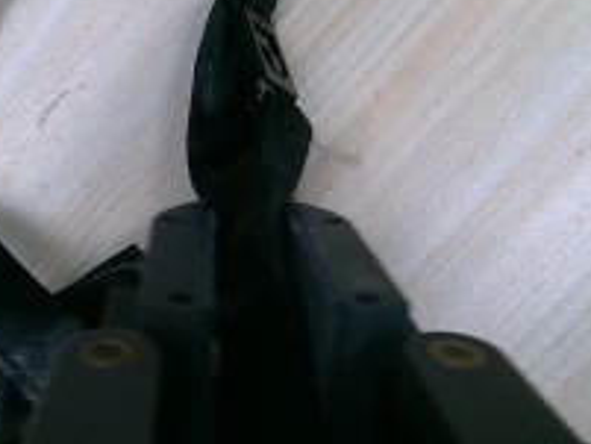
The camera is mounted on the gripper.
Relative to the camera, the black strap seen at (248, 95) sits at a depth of 10.3 cm.
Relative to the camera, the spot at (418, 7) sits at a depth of 12.5 cm.
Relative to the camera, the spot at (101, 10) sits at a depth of 12.3 cm.
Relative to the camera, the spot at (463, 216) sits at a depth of 12.4 cm.
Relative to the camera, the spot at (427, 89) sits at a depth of 12.4 cm.
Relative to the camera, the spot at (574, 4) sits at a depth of 12.6 cm.
